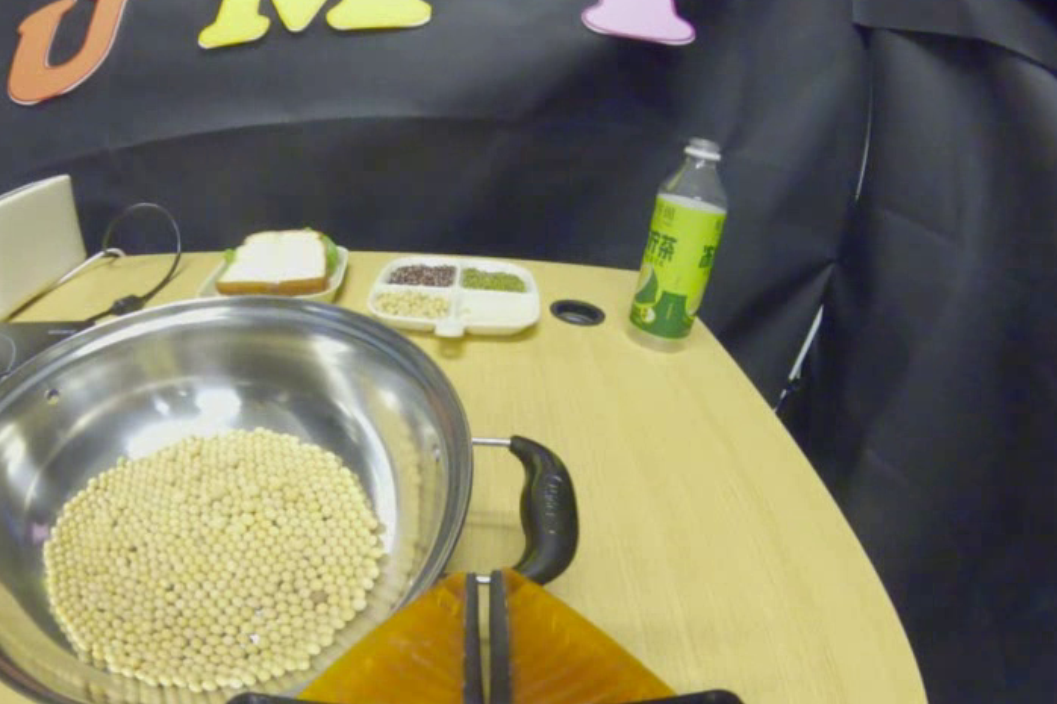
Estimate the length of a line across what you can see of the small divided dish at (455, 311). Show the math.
Real span ≈ 16.6 cm
Edge pixels: (370, 292), (539, 301)
Apparent span = √((539 − 370)² + (301 − 292)²) = 169 px
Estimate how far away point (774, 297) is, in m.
0.717
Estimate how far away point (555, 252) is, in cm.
73.2
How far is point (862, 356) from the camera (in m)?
0.602
